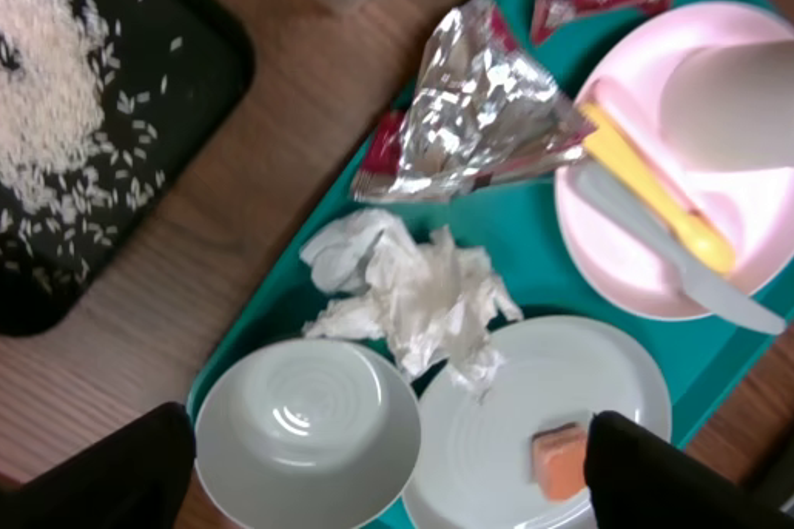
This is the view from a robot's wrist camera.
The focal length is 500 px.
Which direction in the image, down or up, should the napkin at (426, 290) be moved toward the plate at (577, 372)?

down

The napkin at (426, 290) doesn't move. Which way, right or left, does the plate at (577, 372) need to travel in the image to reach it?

left

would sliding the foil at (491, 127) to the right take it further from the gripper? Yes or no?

yes

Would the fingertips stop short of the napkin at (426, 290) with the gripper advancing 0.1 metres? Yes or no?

yes

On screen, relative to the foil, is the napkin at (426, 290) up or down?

down

